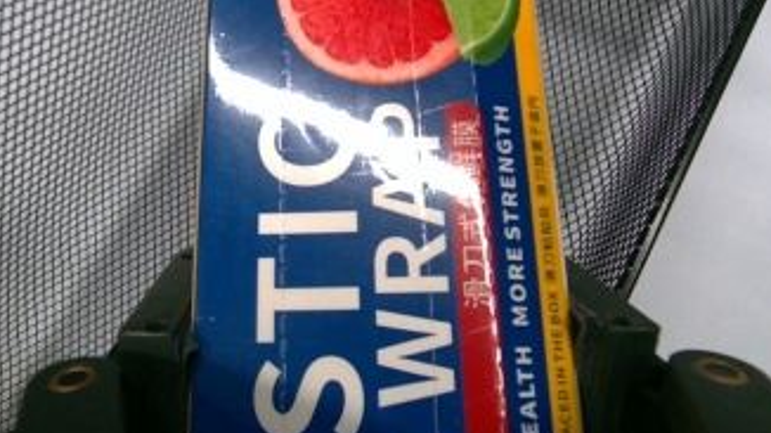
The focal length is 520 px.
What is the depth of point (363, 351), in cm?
7.3
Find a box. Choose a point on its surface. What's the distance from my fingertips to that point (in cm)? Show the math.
Where the fingertips would meet: at (361, 271), depth: about 11.2 cm
Box: at (365, 313), depth: about 7.4 cm
Ahead = object depth - fingertip depth = 7.4 - 11.2 = -3.8 cm
Right of the fingertips: about -0.2 cm
Down from the fingertips: about 0.4 cm
Total distance = sqrt(ahead^2 + right^2 + down^2) = sqrt((-3.8)^2 + (-0.2)^2 + 0.4^2) = 3.8 cm
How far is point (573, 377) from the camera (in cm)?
7.2
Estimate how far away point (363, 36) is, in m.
0.08
